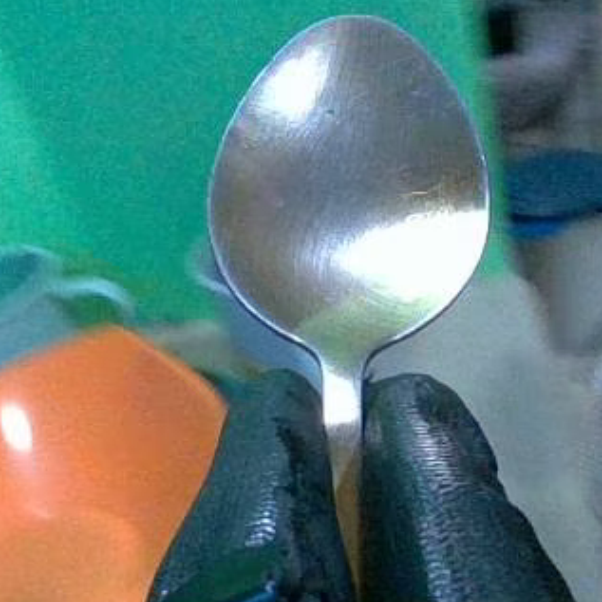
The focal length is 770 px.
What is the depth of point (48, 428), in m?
0.332
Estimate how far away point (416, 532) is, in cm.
6.7
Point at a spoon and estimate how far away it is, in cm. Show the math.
Pixel: (348, 200)
Opposite edges: (210, 235), (429, 320)
Span in the image = √((429 - 210)² + (320 - 235)²) = 235 px
True span ≈ 3.6 cm
Depth = focal length × true span / span in the image = 770 × 3.6 / 235 = 11.8 cm
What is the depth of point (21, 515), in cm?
32.6
